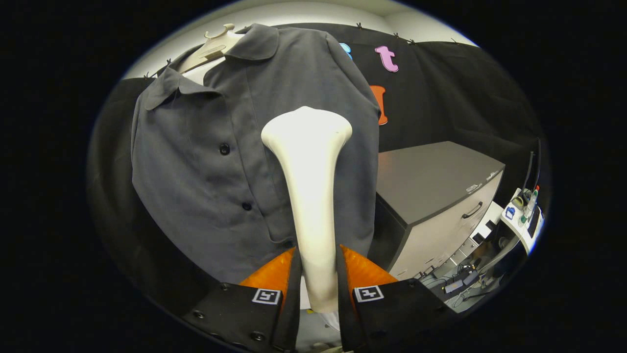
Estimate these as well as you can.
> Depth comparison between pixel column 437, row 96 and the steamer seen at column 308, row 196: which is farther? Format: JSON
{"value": "pixel column 437, row 96"}
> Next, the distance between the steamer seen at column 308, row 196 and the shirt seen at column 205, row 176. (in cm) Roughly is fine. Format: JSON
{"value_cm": 16}
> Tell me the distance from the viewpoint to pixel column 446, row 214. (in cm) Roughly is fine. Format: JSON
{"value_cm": 24}
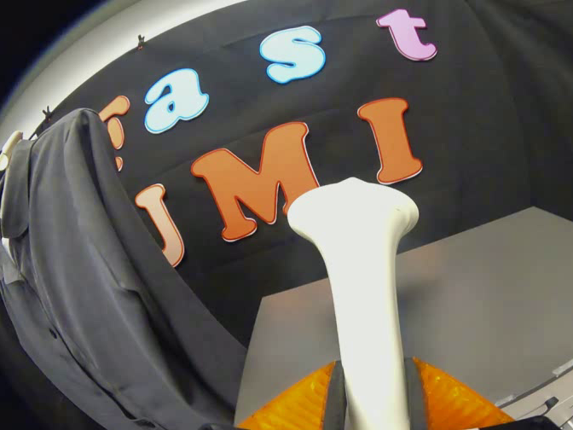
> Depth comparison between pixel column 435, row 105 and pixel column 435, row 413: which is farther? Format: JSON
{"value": "pixel column 435, row 105"}
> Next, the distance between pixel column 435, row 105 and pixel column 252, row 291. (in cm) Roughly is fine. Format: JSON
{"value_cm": 99}
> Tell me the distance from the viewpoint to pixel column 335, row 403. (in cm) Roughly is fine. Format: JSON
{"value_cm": 9}
